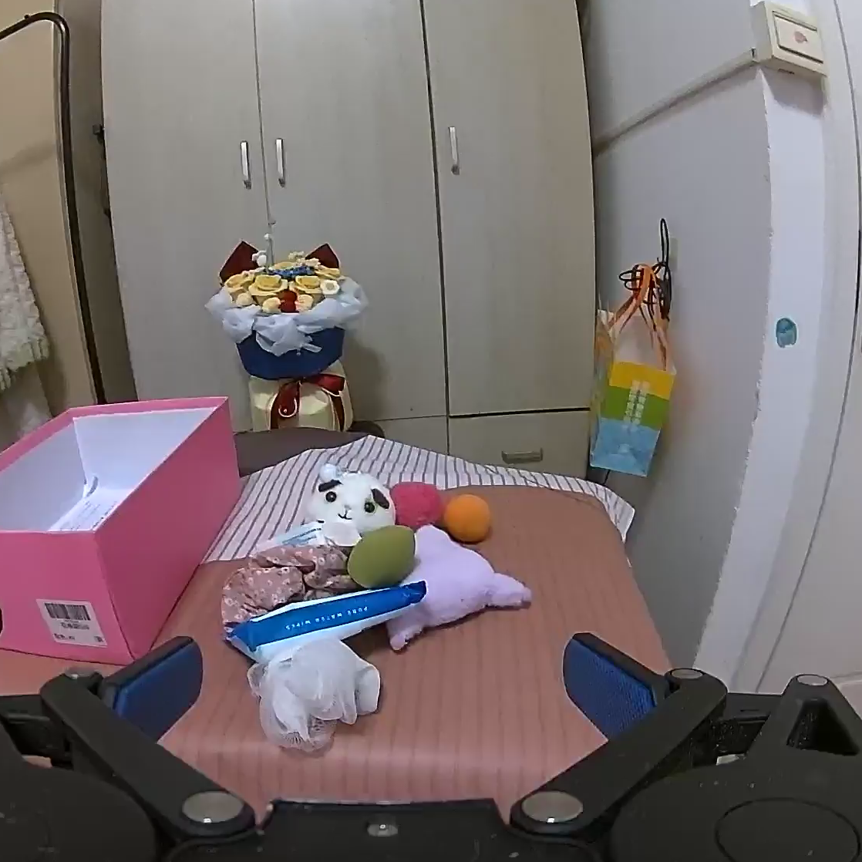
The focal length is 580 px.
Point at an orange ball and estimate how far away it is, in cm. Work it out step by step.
Position in the image: (468, 519)
Opposite edges: (442, 513), (491, 523)
Span in the image = sqrt((491 - 442)^2 + (523 - 513)^2) = 50 px
Physical span ≈ 4.3 cm
Depth = focal length * physical span / span in the image = 580 * 4.3 / 50 = 49.9 cm
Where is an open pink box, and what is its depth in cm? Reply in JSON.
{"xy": [104, 561], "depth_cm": 32.9}
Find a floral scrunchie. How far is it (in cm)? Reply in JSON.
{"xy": [281, 577], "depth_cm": 39.0}
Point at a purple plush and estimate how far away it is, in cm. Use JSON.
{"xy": [455, 592], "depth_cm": 39.0}
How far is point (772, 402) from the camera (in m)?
0.590
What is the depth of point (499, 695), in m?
0.336
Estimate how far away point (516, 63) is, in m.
0.905
